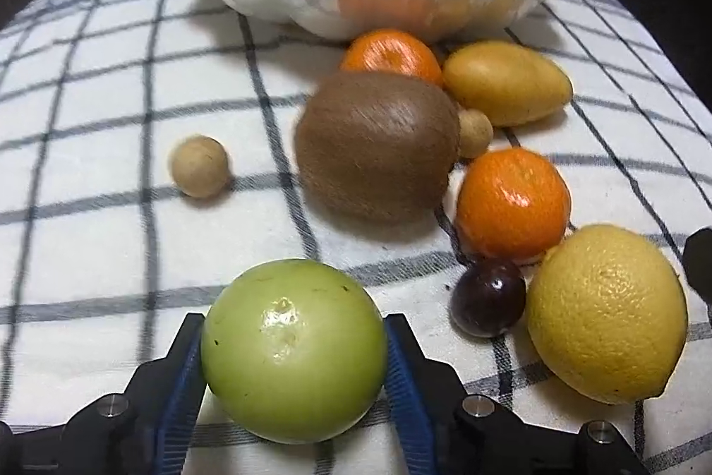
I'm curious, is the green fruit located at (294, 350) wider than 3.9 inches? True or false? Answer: False.
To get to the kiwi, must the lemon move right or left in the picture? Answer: Left.
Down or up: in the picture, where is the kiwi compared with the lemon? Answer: Up.
